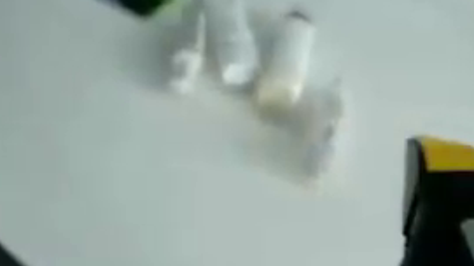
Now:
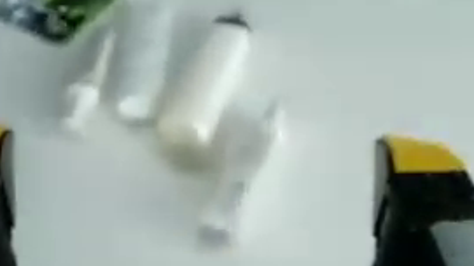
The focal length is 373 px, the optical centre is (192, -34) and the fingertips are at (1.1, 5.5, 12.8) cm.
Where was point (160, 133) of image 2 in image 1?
[258, 97]
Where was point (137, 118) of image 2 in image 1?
[233, 84]
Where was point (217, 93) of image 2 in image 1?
[301, 71]
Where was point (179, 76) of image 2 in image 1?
[270, 54]
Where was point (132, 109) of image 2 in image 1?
[235, 76]
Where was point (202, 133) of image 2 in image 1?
[298, 96]
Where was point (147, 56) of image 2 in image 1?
[239, 36]
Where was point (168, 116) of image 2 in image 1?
[271, 81]
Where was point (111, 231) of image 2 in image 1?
[227, 172]
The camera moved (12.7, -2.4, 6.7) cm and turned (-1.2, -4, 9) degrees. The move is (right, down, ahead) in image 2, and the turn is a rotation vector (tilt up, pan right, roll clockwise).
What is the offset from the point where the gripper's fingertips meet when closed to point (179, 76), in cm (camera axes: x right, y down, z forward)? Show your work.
Match in image 1: (270, 54)
Lens distortion: small
Without the rotation = (270, 54) rotated by (1.2, 4, -9) degrees = (310, 32)
Disparity in x = 310 - 179 = 131 px
Pixels from centre = 310 - 192 = 118 px
Depth = (focal length * move right - pixels from centre * move ahead) / disparity = (373 * 12.7 - 118 * 6.7) / 131 = (4737.1 - 790.6) / 131 = 3946.5 / 131 = 30.1 cm
Right of the camera ~ -1.1 cm
Down from the camera ~ 9.2 cm
From the fingertips = (right, down, depth) - fingertips = (-1.1, 9.2, 30.1) - (1.1, 5.5, 12.8) = (-2.2, 3.7, 17.3) cm
Is that point where the fingertips would close? no
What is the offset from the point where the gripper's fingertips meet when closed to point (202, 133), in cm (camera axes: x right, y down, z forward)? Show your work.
Match in image 1: (298, 96)
Lens distortion: too large to triangulate
Depth ~ 24.0 cm
Right of the camera ~ 0.7 cm
Down from the camera ~ 11.6 cm
From the fingertips = (right, down, depth) - fingertips = (0.7, 11.6, 24.0) - (1.1, 5.5, 12.8) = (-0.4, 6.1, 11.2) cm
Is that point where the fingertips would close? no
